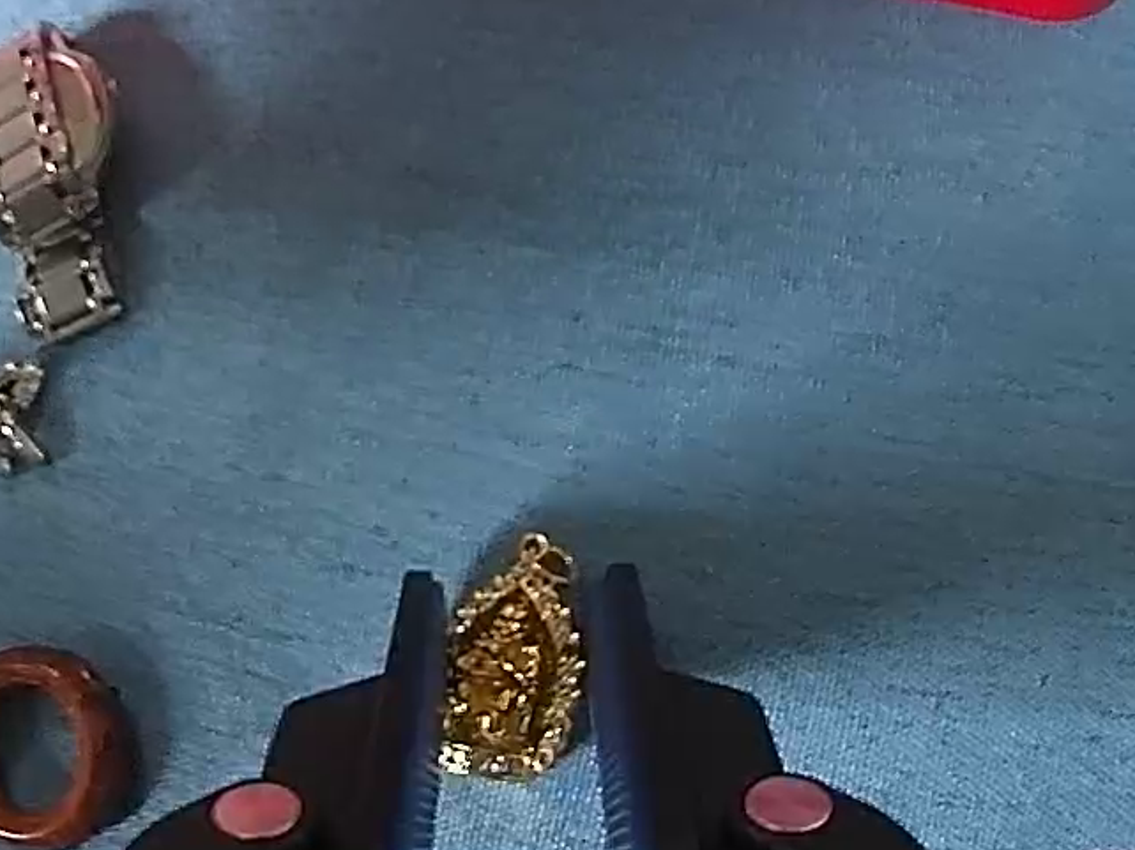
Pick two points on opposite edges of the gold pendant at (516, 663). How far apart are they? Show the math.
True span ≈ 3.0 cm
Endpoints: (503, 779), (533, 532)
Span in pixels = sqrt((533 - 503)^2 + (779 - 532)^2) = 249 px
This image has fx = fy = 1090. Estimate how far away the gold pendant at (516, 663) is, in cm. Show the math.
Depth = focal length * true span / span in pixels = 1090 * 3.0 / 249 = 13.1 cm
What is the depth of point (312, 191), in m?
0.152
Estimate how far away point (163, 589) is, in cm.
13.8
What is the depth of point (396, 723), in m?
0.090
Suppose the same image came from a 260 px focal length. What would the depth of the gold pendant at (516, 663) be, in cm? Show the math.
Depth = focal length * true span / span in pixels = 260 * 3.0 / 249 = 3.1 cm
